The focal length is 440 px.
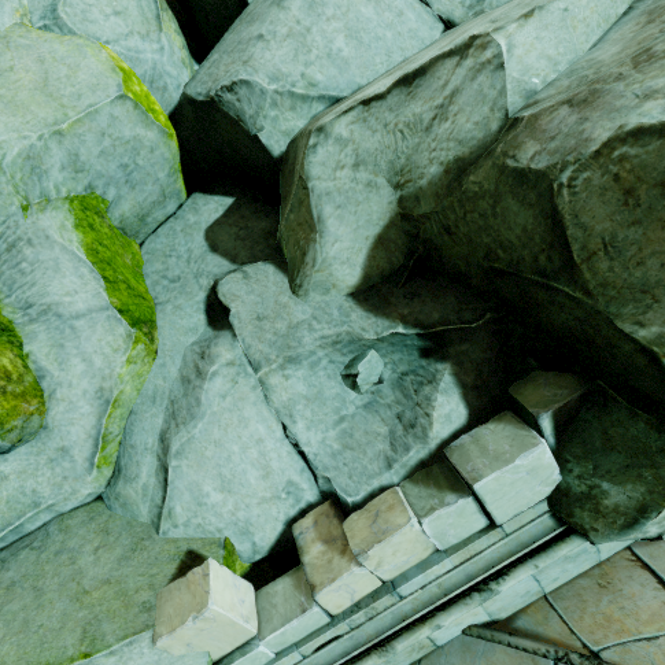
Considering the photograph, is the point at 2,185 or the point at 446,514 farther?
the point at 2,185

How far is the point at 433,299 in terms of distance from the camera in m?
2.90

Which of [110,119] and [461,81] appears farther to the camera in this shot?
[110,119]

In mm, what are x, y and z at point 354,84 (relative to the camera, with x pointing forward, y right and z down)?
(3842, 167, -2017)

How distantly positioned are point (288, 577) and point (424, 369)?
1741mm

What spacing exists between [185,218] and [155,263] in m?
0.61

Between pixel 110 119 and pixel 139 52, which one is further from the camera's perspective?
pixel 139 52

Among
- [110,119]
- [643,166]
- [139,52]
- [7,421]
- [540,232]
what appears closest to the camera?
[643,166]

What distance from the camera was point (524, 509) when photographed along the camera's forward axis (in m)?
2.69

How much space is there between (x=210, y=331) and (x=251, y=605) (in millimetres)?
2175

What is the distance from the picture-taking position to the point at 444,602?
8.82ft

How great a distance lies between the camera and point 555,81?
2424 mm

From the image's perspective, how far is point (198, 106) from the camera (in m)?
4.27

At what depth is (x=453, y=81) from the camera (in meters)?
2.61

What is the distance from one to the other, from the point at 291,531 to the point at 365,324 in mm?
1687

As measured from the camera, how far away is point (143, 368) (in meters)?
3.63

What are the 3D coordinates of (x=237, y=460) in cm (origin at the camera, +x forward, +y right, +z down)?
(317, -71, 96)

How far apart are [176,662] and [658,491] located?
297 cm

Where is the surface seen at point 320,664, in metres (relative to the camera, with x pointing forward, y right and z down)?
(2.72, -0.09, 2.22)

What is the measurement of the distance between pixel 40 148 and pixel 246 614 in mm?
3855

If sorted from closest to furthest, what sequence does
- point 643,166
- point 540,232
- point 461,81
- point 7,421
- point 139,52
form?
point 643,166 → point 540,232 → point 461,81 → point 7,421 → point 139,52

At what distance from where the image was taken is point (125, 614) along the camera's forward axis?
8.65ft

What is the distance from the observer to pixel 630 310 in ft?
6.71
